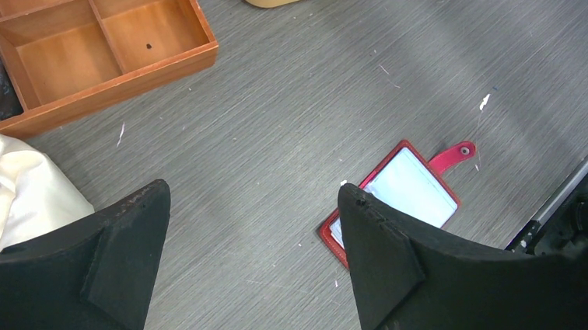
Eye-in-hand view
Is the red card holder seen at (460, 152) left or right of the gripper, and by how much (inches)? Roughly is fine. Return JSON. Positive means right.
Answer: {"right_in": 9}
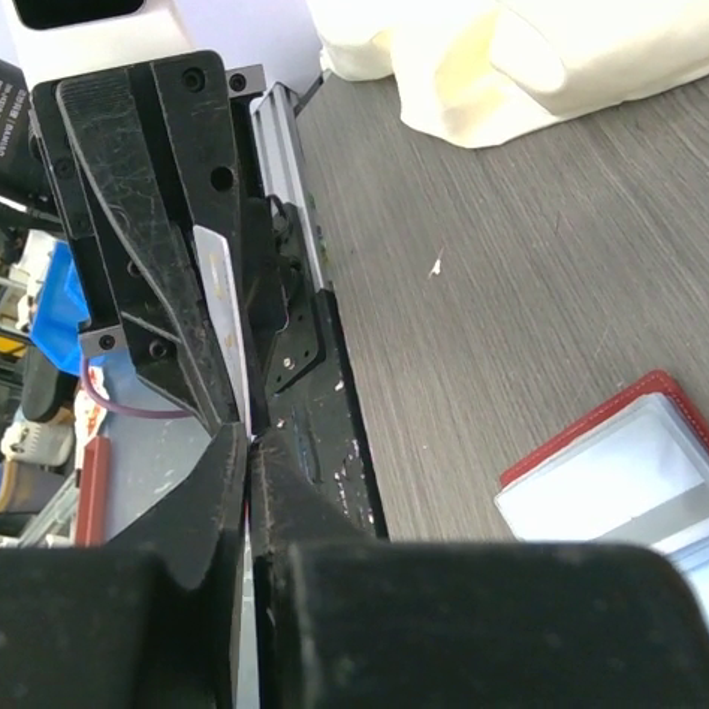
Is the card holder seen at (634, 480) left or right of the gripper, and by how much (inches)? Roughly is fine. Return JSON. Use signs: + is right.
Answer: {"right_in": 7}
